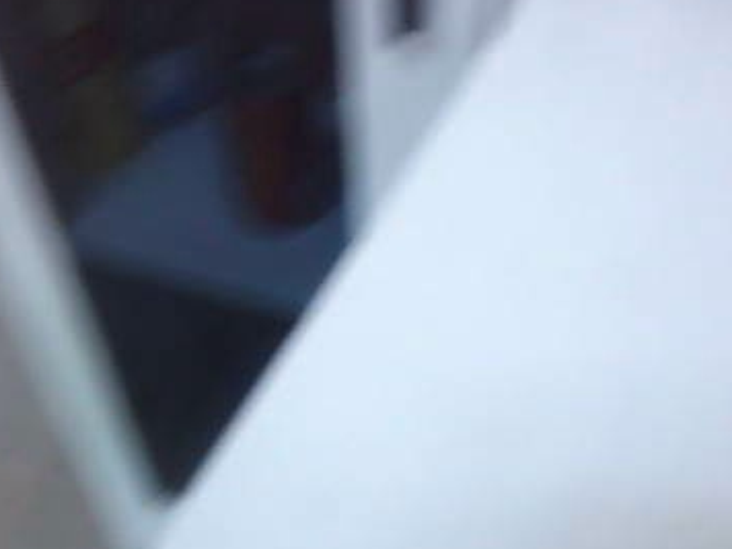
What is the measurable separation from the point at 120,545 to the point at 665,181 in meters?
0.941

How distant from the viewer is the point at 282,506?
198 millimetres

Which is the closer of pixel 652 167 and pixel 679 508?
pixel 679 508

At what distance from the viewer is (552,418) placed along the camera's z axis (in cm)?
21.1

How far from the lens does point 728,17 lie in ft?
1.045

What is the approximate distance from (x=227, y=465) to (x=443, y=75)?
29.0cm

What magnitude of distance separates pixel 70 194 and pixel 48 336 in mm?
145

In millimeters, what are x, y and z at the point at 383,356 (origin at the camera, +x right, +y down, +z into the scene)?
(4, 20, 226)

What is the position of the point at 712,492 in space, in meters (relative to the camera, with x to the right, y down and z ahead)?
(0.072, 0.045, 0.196)

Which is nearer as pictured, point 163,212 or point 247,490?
point 247,490

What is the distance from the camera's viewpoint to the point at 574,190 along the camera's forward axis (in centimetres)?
26.5

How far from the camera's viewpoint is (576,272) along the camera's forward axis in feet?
0.796

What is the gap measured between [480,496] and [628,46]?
177mm

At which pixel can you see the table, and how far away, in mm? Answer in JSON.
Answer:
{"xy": [638, 371], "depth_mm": 219}

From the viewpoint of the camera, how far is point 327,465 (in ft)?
0.671

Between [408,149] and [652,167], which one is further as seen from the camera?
[408,149]

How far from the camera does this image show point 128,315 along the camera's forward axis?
0.808 m

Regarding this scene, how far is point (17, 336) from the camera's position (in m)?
1.289
